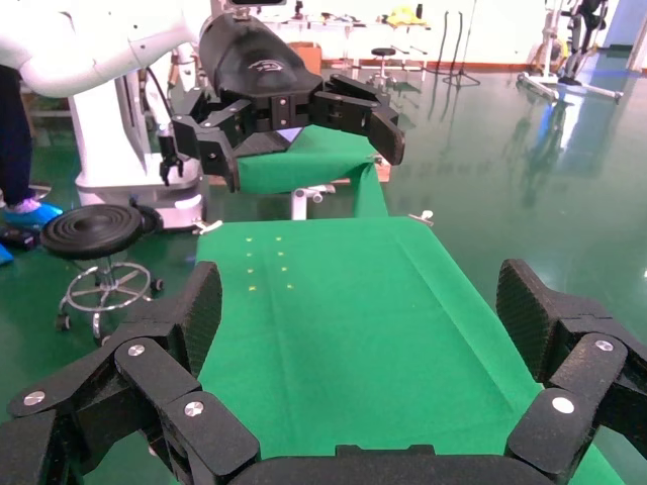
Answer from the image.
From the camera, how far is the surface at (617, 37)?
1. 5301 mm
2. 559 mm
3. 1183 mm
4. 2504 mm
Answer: 1. 5301 mm
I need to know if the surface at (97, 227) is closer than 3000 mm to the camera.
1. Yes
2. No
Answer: 1. Yes
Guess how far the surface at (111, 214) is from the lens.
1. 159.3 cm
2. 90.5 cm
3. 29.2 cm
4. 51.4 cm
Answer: 1. 159.3 cm
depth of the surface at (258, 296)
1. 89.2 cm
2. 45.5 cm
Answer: 1. 89.2 cm
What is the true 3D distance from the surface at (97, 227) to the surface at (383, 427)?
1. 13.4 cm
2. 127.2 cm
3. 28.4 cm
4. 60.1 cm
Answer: 2. 127.2 cm
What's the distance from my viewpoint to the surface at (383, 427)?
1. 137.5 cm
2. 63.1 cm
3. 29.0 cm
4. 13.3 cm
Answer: 2. 63.1 cm
